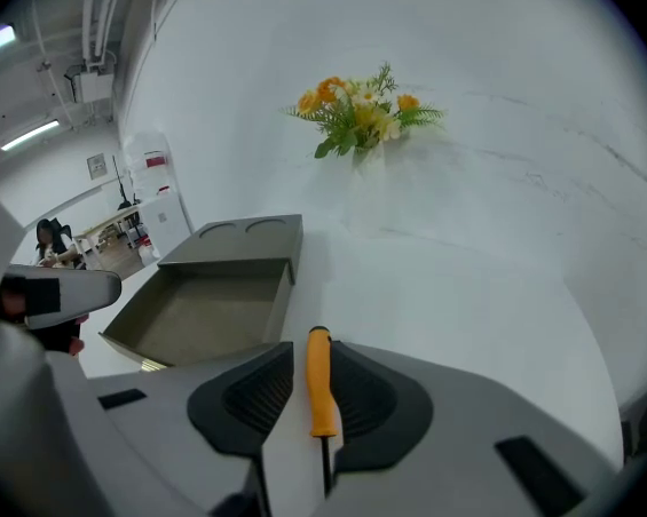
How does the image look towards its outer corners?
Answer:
The corners darken, with black vignetting that's clearest at the top right.
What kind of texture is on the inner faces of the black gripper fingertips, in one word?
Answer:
Ridged
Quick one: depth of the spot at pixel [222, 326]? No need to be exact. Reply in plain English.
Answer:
Around 18 centimeters.
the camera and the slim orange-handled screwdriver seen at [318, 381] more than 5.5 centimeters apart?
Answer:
Yep.
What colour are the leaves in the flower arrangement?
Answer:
The leaves are green.
